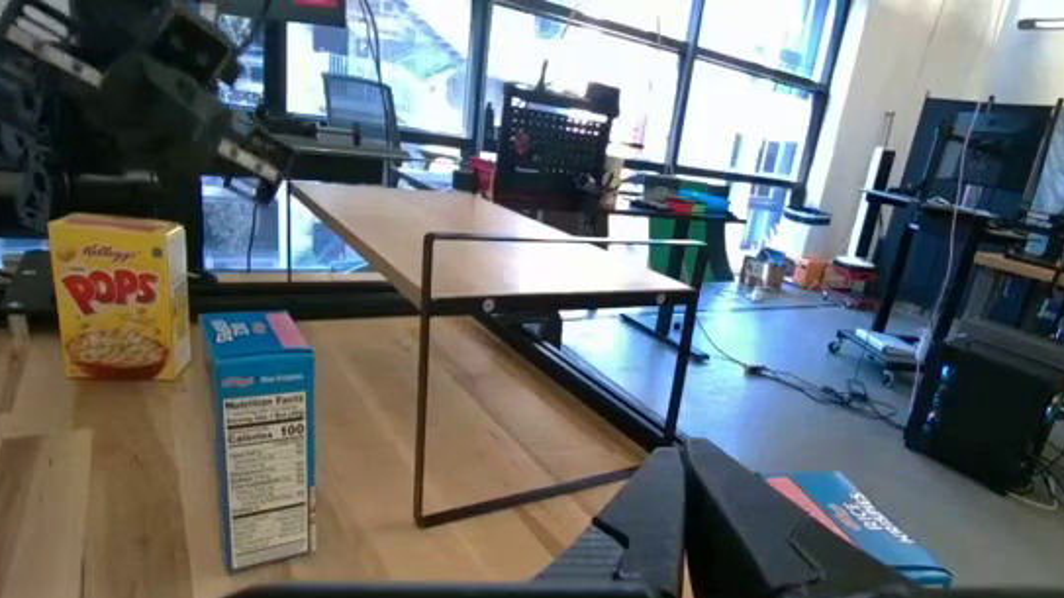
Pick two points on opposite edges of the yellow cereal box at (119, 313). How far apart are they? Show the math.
Actual size ≈ 12.8 cm
Edge pixels: (119, 216), (119, 379)
Size in the image = 379 − 216 = 163 px
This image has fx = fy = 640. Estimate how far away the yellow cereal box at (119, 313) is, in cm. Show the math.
Depth = focal length × actual size / size in the image = 640 × 12.8 / 163 = 50.3 cm
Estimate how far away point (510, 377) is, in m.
0.635
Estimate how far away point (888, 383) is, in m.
3.570
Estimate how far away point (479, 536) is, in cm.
39.2
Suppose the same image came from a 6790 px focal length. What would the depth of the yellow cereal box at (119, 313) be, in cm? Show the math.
Depth = focal length × actual size / size in the image = 6790 × 12.8 / 163 = 533.2 cm
